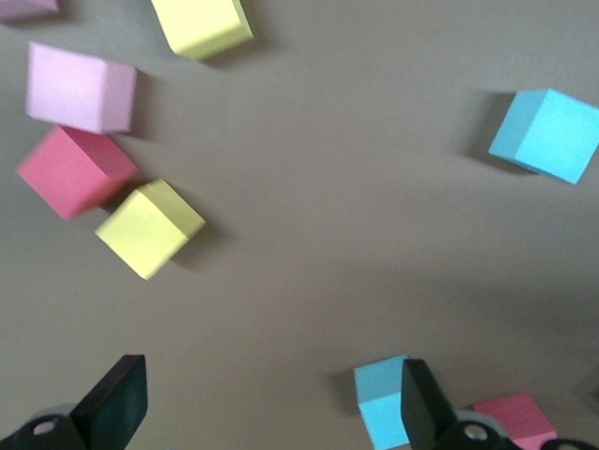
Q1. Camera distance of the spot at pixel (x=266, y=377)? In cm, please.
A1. 48.7 cm

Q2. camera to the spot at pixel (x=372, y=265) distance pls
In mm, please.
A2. 447 mm

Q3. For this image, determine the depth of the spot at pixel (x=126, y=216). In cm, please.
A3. 38.0 cm

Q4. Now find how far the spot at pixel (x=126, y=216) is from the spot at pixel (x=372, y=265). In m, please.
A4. 0.242 m

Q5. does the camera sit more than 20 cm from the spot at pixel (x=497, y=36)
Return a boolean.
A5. True

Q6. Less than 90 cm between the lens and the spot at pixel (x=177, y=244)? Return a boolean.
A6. True

